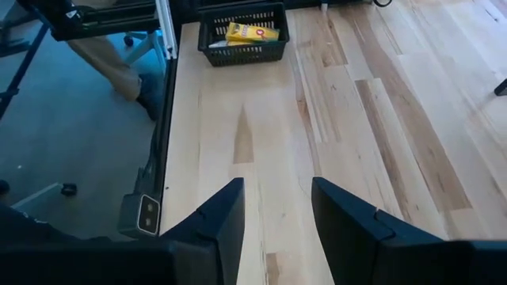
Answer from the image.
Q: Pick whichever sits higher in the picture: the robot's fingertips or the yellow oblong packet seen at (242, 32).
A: In the picture, the yellow oblong packet seen at (242, 32) appears higher than the robot's fingertips.
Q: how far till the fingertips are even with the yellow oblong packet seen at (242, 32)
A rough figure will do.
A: 17 in ahead.
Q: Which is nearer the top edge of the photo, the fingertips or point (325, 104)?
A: Point (325, 104) is nearer the top of the photo than the fingertips.
